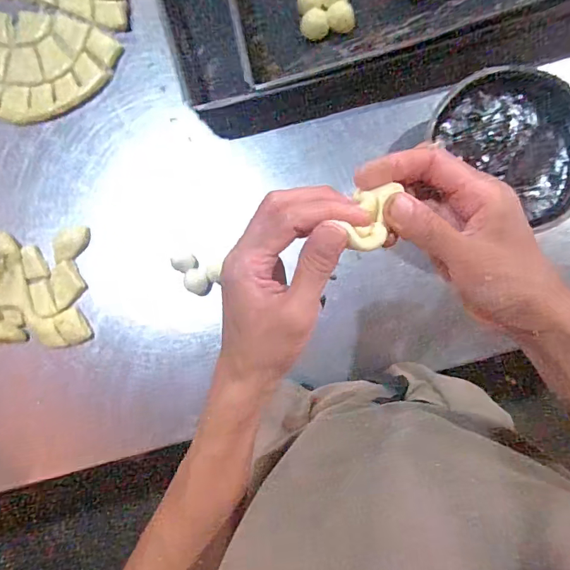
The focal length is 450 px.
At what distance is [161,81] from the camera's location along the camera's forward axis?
62.2 centimetres

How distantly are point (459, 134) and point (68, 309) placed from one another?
1.797ft

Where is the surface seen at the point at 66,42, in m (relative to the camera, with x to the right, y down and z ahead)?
(-0.289, -0.321, 0.619)

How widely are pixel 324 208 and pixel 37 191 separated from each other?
49.5cm

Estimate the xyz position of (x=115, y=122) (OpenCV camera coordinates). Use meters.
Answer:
(-0.226, -0.216, 0.619)

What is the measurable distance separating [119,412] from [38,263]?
8.93 inches

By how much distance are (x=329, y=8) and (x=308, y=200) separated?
42.9 centimetres

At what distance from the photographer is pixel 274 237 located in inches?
10.79

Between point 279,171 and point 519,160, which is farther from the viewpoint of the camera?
point 279,171

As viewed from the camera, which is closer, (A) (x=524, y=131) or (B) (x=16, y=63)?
(A) (x=524, y=131)

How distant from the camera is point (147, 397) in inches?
23.10

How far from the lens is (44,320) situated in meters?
0.595

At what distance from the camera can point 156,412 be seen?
0.580 meters

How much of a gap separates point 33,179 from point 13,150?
4.5cm

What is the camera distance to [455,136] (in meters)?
0.540

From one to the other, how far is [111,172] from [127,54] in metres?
0.158

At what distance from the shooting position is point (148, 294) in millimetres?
614

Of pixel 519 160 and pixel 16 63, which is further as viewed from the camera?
pixel 16 63

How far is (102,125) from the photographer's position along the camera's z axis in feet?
2.029

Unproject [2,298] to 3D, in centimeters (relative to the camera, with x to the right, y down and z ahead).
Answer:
(-36.9, 1.9, 59.6)

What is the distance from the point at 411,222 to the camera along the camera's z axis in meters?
0.267
